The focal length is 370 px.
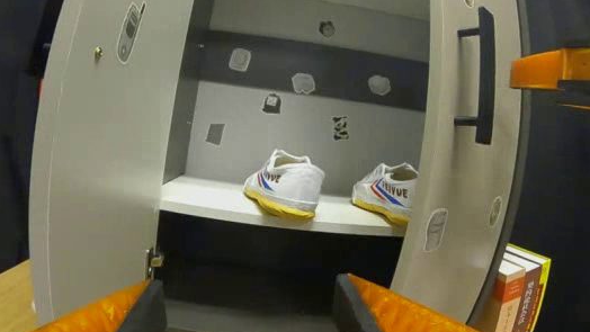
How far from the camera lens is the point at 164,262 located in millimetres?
689

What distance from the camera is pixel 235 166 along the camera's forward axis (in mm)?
735

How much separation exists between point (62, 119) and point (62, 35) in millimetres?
55

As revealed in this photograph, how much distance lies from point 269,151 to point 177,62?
0.37 m

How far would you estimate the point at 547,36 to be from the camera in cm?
100.7

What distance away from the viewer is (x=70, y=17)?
0.16 m

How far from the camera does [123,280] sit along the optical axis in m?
0.31

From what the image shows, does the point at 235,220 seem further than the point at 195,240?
No

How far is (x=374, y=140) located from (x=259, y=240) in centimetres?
34.3

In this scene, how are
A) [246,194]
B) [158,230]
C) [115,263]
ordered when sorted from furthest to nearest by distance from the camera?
[246,194] > [158,230] > [115,263]

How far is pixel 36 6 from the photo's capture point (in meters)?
0.77

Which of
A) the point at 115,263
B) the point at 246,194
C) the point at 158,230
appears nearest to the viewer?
the point at 115,263

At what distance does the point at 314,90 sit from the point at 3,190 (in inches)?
38.10

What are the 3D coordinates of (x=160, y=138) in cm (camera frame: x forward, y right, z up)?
(38.7, -15.2, 3.3)

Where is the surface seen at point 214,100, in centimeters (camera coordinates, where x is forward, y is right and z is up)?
(70.6, -16.3, 14.9)

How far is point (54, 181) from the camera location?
169 millimetres

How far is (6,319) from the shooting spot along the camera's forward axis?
1.647 ft

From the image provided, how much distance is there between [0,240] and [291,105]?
1.01 meters

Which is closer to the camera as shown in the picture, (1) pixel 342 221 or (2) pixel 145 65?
(2) pixel 145 65

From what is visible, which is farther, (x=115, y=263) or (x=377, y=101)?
(x=377, y=101)

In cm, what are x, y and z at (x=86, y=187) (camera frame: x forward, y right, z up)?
(21.3, -13.8, -2.0)

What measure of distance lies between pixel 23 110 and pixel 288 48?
0.79m

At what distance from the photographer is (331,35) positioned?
2.348 ft
